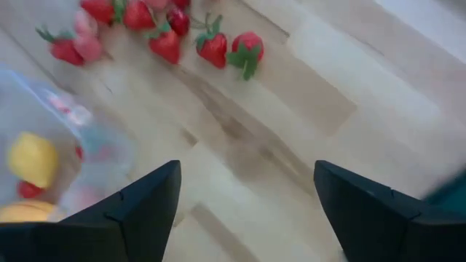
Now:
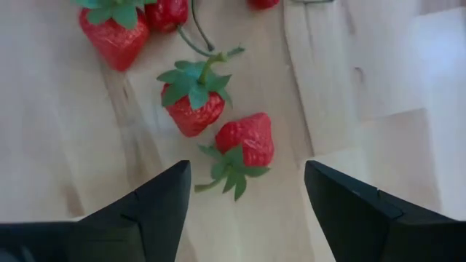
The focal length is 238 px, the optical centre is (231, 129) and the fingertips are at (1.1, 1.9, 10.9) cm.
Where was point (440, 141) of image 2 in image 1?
out of view
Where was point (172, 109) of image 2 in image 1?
[203, 51]
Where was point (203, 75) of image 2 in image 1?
[208, 29]
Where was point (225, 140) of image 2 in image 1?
[234, 47]
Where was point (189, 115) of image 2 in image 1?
[212, 48]
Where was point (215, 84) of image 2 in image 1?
[215, 28]
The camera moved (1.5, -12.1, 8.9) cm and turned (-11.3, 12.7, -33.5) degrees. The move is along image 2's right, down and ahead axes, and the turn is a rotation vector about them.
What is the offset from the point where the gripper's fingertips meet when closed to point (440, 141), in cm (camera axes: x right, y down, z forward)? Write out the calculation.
Match in image 1: out of view, so can't triangulate
Estimated depth ≈ 14.7 cm
Right of the camera ≈ 13.1 cm
Down from the camera ≈ 0.7 cm
Offset = (right, down, depth) - fingertips = (13.1, 0.7, 14.7) - (1.1, 1.9, 10.9) = (12.0, -1.2, 3.8) cm
If I closed now, would that point be between the fingertips? no
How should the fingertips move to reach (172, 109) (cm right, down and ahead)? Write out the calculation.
Match in image 1: (203, 51)
Lens distortion: small
With the camera's turn undone = (203, 51) rotated by (11.3, -12.7, 33.5) degrees = (215, -25)
Disparity in y = -25 - 109 = -134 px
Pixels from centre = -25 - 129 = -154 px
Depth = (focal length × move down - pixels from centre × move ahead) / disparity = (238 × (-12.1) - (-154) × 8.9) / (-134) = (-2879.8 - (-1370.6)) / (-134) = -1509.2 / (-134) = 11.3 cm
Right of the camera = (x - centre x) × depth / focal length = (172 - 231) × 11.3 / 238 = -2.8 cm
Down from the camera = (y - centre y) × depth / focal length = (109 - 129) × 11.3 / 238 = -0.9 cm
Offset = (right, down, depth) - fingertips = (-2.8, -0.9, 11.3) - (1.1, 1.9, 10.9) = (-3.9, -2.8, 0.4) cm
If I closed now, would that point be between the fingertips? no
